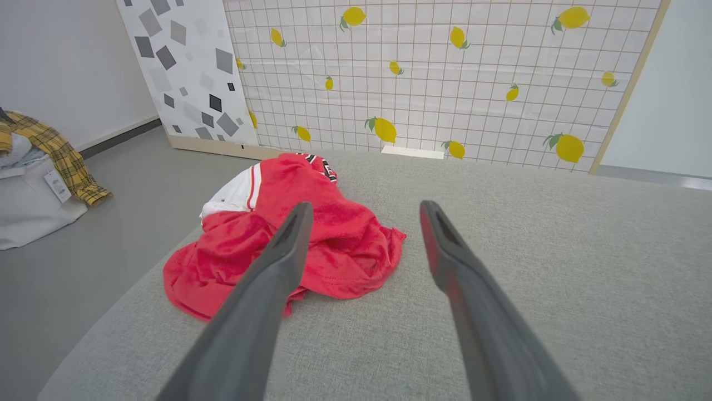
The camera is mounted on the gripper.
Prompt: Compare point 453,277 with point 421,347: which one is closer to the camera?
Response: Point 453,277

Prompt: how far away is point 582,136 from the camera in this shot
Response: 808mm

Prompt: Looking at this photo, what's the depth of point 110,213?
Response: 1001mm

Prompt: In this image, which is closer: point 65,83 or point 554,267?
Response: Point 554,267

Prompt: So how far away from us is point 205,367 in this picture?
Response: 52mm

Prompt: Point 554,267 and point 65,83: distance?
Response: 1945mm

